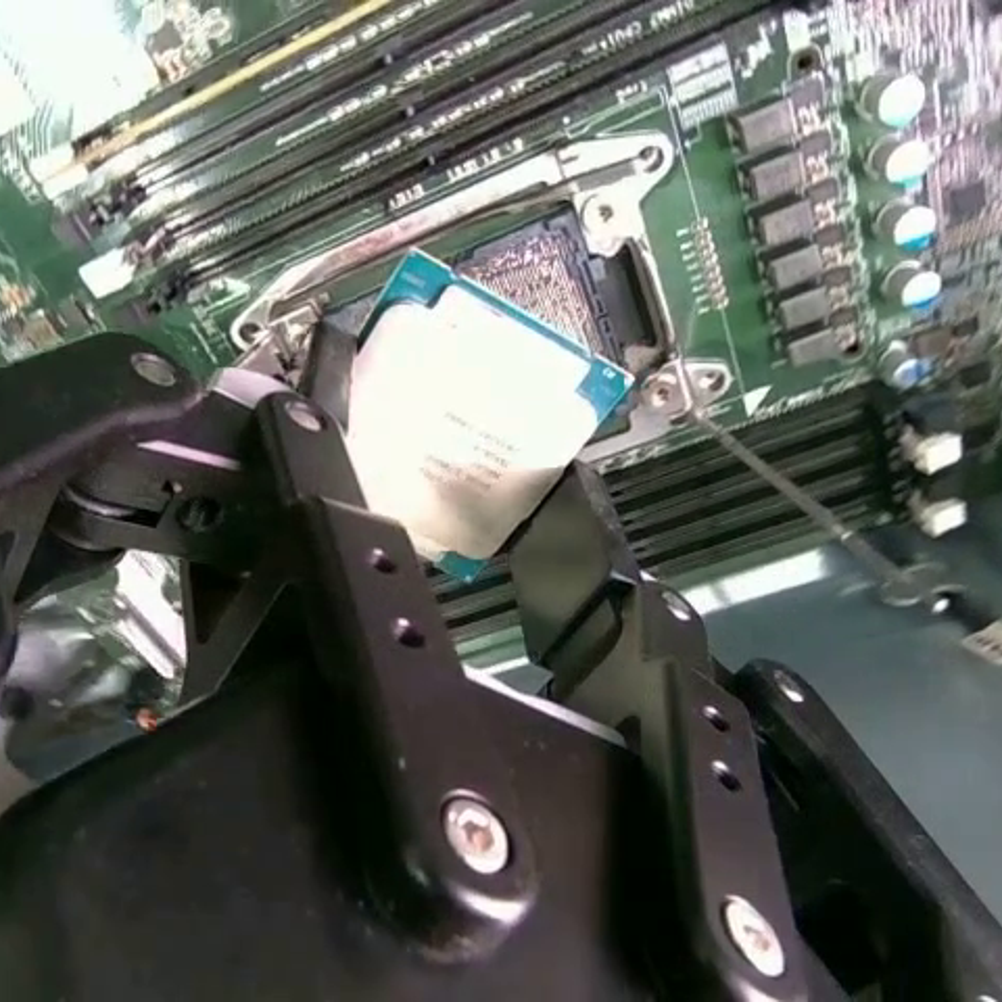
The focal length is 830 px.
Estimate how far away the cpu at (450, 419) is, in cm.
15.5
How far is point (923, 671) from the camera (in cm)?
19.2
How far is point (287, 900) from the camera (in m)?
0.060
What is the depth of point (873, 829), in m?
0.097
